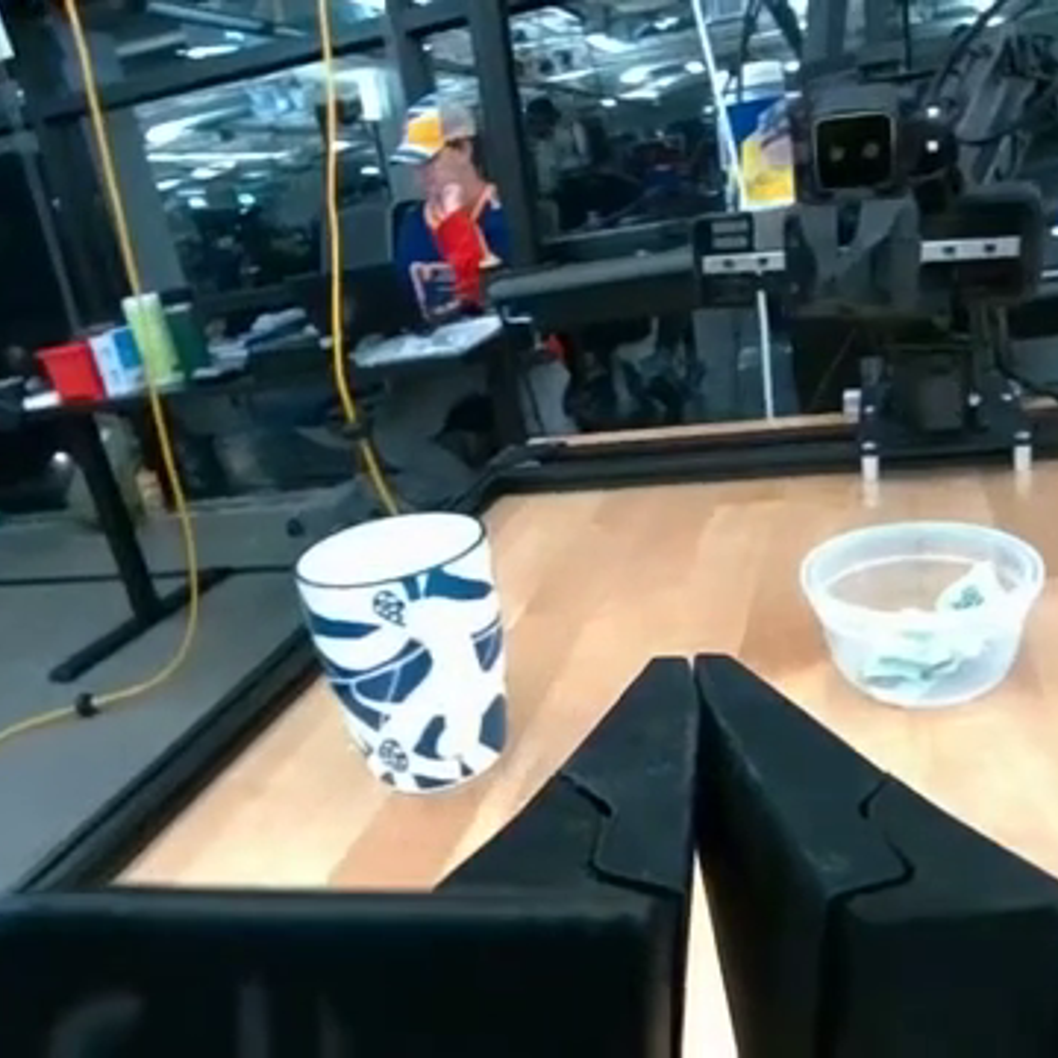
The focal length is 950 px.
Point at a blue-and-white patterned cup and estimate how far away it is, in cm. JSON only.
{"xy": [401, 601], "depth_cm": 38.4}
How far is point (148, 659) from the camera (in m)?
2.842
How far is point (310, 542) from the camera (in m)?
3.379
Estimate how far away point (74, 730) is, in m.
2.486
